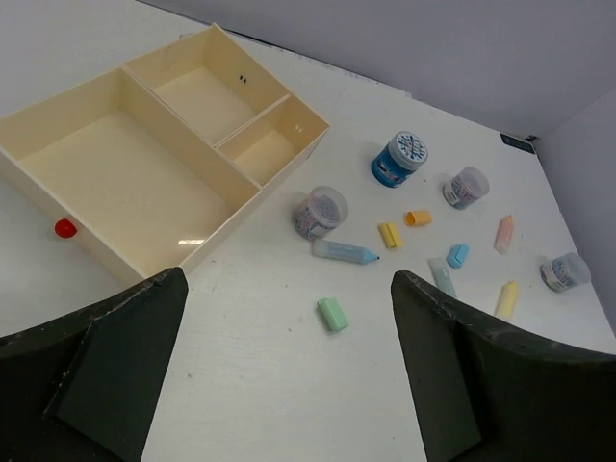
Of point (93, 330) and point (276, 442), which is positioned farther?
point (276, 442)

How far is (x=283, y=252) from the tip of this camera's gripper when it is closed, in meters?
0.349

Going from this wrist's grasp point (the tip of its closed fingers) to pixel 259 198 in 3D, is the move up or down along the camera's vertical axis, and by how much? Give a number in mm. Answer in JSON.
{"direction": "up", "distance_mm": 62}

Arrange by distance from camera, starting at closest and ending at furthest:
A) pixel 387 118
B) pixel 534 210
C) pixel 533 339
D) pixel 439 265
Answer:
pixel 533 339
pixel 439 265
pixel 387 118
pixel 534 210

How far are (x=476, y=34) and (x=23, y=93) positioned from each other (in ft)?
2.456

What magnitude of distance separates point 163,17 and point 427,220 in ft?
1.781

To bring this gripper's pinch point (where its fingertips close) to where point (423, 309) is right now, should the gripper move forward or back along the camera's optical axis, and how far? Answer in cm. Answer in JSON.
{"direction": "back", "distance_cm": 4.0}

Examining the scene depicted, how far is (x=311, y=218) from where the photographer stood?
494 mm

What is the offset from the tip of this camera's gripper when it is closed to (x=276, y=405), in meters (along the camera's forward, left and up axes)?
(0.258, 0.021, -0.168)

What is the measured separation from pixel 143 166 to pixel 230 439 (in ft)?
1.082

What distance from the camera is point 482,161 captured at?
79.7cm

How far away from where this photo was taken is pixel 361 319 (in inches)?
19.68

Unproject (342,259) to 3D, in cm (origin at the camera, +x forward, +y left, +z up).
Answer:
(52.3, -5.7, -3.4)

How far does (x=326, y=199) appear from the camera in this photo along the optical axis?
50.1 cm

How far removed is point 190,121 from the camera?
527 millimetres

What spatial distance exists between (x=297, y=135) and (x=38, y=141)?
0.329m

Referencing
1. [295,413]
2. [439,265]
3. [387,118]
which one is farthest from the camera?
[387,118]

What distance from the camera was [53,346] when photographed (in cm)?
7.4

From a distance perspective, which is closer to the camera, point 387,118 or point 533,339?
point 533,339

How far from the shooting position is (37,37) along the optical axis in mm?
495

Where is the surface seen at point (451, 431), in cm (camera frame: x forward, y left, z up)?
(9.0, -3.6, -4.7)

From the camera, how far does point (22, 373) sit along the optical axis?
0.065 m

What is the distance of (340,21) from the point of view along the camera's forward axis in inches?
26.85

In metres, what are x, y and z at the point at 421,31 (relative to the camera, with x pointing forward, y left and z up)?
(0.702, -0.226, 0.381)

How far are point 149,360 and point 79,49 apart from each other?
1.824 feet

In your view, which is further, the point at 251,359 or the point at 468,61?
the point at 468,61

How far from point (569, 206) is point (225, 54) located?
83.3cm
